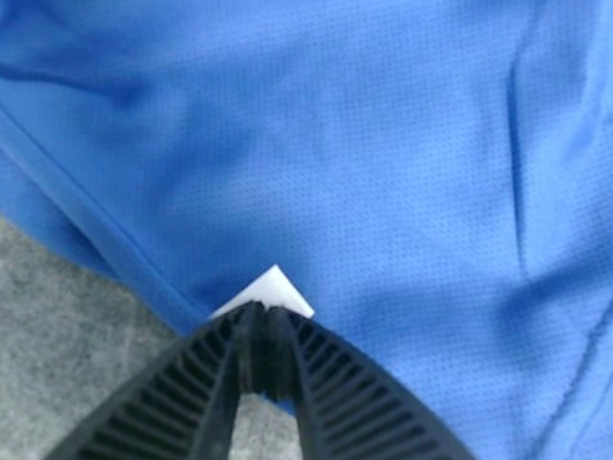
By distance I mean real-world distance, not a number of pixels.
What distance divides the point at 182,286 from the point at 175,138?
36mm

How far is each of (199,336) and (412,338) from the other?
55mm

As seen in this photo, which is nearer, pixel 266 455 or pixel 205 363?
pixel 205 363

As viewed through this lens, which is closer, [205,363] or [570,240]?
[205,363]

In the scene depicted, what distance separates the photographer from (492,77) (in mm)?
145

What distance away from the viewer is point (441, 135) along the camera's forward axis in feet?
0.467

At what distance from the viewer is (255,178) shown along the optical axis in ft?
0.456

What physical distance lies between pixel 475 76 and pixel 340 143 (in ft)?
0.129

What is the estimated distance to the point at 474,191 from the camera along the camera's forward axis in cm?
14.3

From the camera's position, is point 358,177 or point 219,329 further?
point 358,177

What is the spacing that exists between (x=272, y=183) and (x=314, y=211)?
0.040 ft

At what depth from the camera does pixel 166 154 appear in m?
0.141

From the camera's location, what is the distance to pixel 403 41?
0.144 metres

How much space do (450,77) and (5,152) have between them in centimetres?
11.0

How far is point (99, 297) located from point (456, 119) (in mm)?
99

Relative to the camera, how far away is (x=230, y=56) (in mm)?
143

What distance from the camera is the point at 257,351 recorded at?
116mm

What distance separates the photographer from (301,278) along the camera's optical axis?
0.456 ft

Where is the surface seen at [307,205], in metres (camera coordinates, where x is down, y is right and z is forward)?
(-0.006, 0.000, 0.140)

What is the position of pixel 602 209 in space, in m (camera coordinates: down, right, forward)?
(-0.005, 0.075, 0.145)

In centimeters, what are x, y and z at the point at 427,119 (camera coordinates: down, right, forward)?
(-2.8, 3.1, 14.2)
